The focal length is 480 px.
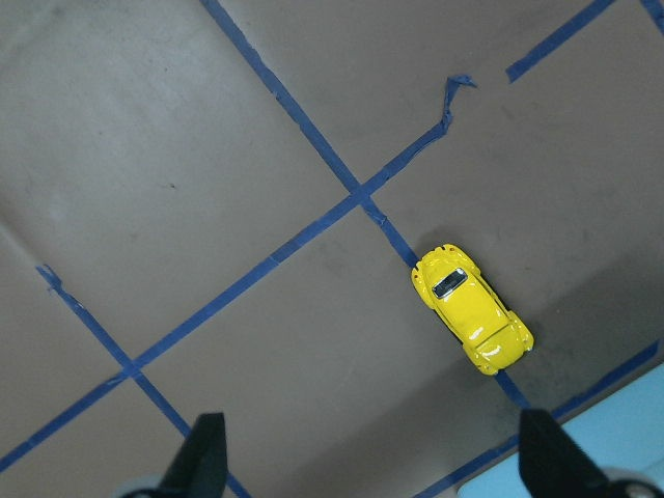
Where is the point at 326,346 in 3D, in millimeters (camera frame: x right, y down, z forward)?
(-9, 75, 358)

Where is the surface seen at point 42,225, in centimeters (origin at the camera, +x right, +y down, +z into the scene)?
(-22.1, -1.5, 35.6)

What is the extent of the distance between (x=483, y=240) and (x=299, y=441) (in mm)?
208

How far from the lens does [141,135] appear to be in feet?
1.112

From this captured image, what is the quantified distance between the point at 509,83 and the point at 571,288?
0.148m

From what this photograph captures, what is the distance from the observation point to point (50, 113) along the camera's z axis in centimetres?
34.1

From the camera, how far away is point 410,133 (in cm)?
32.6

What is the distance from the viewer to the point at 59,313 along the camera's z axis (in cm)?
36.8

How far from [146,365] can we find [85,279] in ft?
0.263

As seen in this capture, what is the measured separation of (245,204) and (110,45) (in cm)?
14.2

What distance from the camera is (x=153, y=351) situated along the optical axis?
1.209ft

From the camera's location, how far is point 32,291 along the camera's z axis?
366 millimetres

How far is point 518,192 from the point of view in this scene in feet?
1.078

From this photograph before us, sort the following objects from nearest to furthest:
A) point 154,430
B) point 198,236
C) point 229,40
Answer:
point 229,40
point 198,236
point 154,430

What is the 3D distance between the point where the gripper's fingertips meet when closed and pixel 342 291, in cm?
19.2

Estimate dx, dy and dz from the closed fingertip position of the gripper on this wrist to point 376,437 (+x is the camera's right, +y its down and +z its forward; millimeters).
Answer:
(18, 87, 209)

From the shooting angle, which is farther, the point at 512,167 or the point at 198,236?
the point at 198,236

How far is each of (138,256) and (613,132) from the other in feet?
1.126

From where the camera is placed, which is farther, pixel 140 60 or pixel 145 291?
pixel 145 291

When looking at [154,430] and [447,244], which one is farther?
[154,430]

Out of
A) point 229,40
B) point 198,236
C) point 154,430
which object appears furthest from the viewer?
point 154,430

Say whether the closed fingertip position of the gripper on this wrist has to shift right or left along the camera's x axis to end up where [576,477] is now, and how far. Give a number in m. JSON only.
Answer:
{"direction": "right", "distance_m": 0.044}

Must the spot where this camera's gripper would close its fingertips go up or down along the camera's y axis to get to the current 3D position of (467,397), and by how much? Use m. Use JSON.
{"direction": "down", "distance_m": 0.053}

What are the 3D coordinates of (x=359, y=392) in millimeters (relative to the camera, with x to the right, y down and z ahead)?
(16, 111, 363)

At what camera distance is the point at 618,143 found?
1.044 ft

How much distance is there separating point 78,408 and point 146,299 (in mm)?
112

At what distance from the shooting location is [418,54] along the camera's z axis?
317 millimetres
